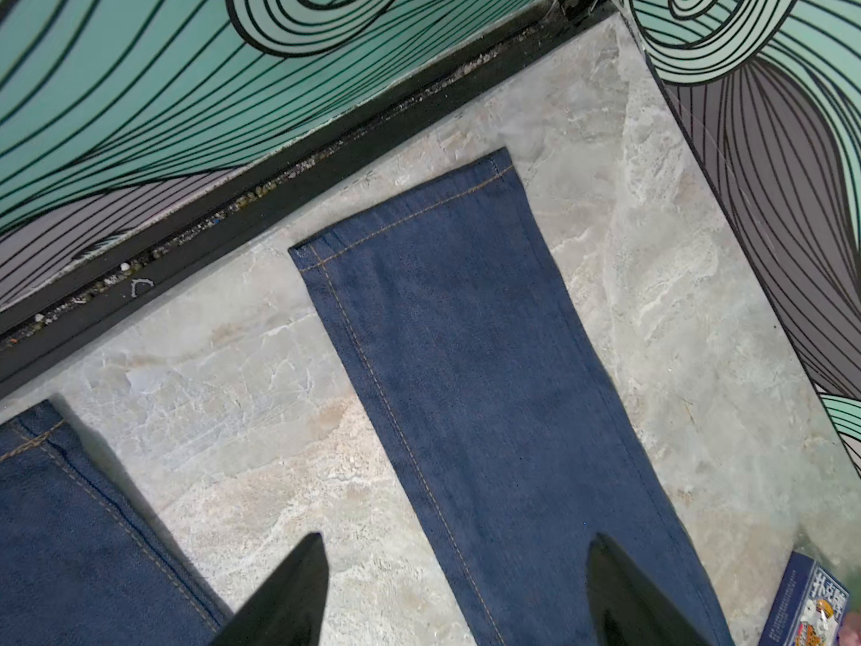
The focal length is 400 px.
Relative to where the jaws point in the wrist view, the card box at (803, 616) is 0.28 m down.
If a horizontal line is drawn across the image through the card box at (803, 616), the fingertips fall above it.
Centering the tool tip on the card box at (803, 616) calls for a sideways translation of 0.30 m right.
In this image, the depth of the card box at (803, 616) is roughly 0.35 m.
